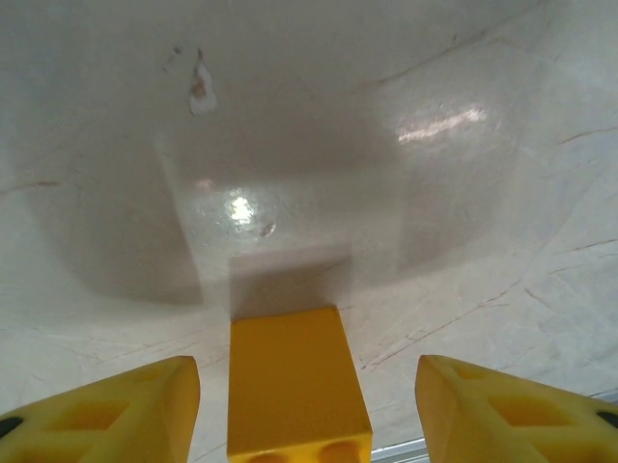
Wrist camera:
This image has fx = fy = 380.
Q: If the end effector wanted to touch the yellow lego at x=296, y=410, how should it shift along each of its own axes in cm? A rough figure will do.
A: left 0 centimeters, down 0 centimeters and back 1 centimeter
